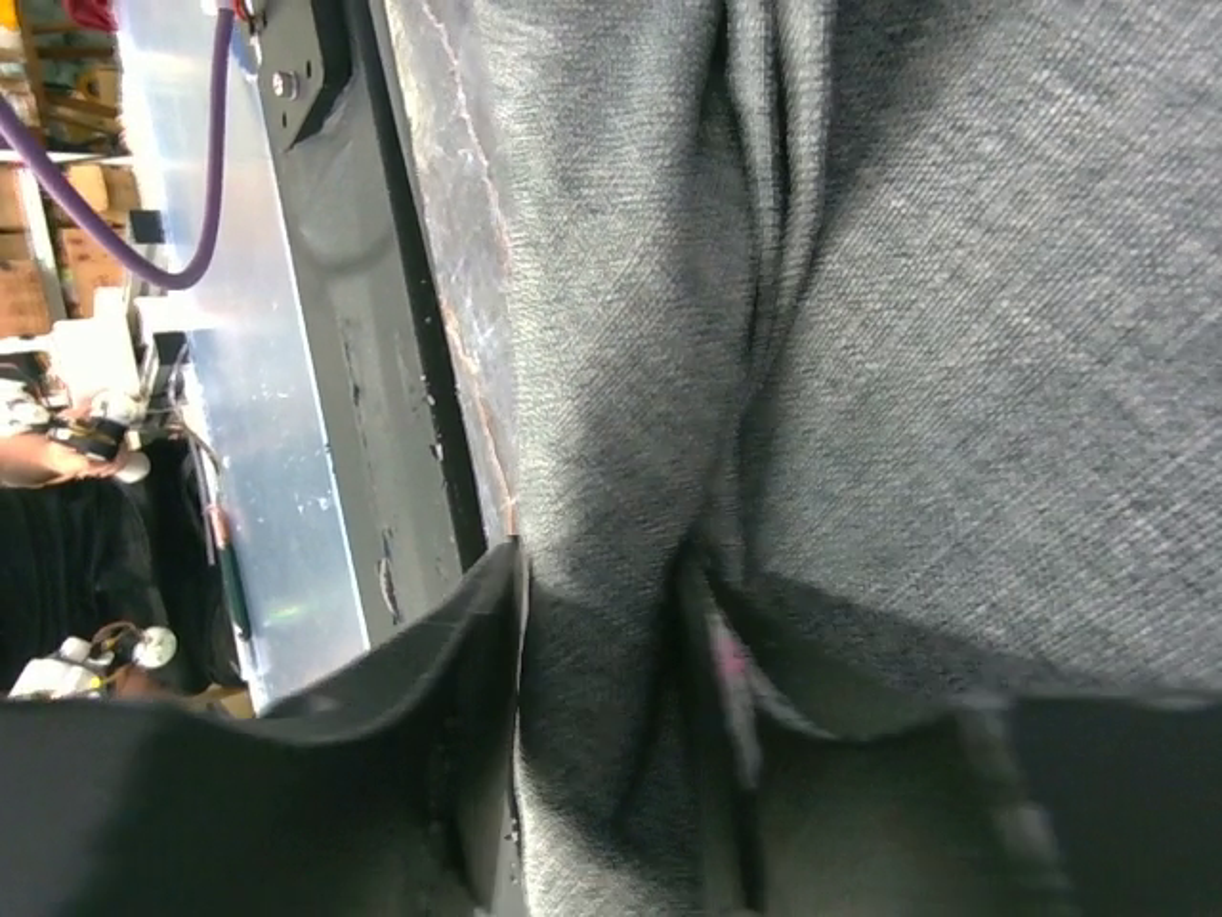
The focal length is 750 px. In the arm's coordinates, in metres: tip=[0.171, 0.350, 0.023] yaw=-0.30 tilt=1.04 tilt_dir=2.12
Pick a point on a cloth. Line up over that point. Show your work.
Cloth: at (867, 266)
Spot straight below the gripper: (657, 546)
Gap right in the image ≈ 0.045 m
Gap up in the image ≈ 0.057 m
Image right, in the arm's axes = (cos(yaw), sin(yaw)) = (cos(-0.30), sin(-0.30)) = (0.955, -0.296)
Image up, in the arm's axes = (-sin(yaw), cos(yaw)) = (0.296, 0.955)
Move = gap right × image right + gap up × image up = 0.045 × (0.955, -0.296) + 0.057 × (0.296, 0.955) = (0.060, 0.041) m
New position = tip + move = (0.171, 0.350) + (0.060, 0.041) = (0.231, 0.391) m
Distance to move = √(0.060² + 0.041²) = 0.073 m
Already lined up (within 0.02 m)? 0.073 ≥ 0.02, so no
